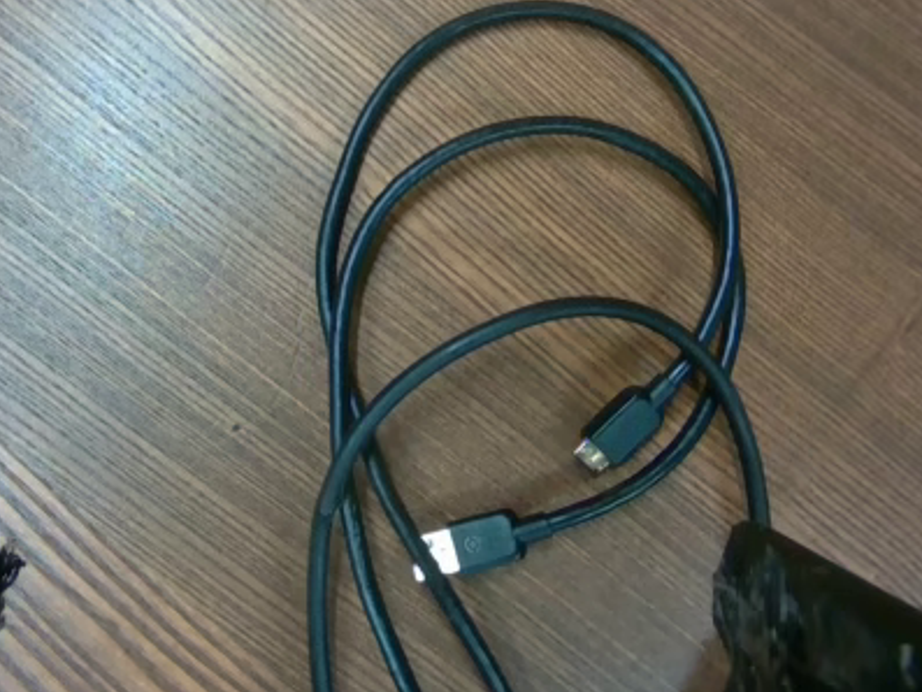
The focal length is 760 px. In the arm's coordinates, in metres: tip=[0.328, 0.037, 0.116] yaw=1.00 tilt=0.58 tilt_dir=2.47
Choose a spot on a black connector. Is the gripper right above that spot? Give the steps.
Black connector: at (623, 426)
Where the gripper would land: (337, 458)
Offset right in the picture ≈ 0.083 m
Offset up in the picture ≈ 0.009 m
Picture right, in the arm's axes = (cos(yaw), sin(yaw)) = (cos(1.00), sin(1.00)) = (0.540, 0.841)
Picture up, in the arm's axes = (-sin(yaw), cos(yaw)) = (-0.841, 0.540)
Move = offset right × picture right + offset up × picture up = 0.083 × (0.540, 0.841) + 0.009 × (-0.841, 0.540) = (0.037, 0.075) m
New position = tip + move = (0.328, 0.037) + (0.037, 0.075) = (0.365, 0.112) m
Length of the move = √(0.037² + 0.075²) = 0.084 m
Lined up (within 0.02 m)? 0.084 ≥ 0.02, so no
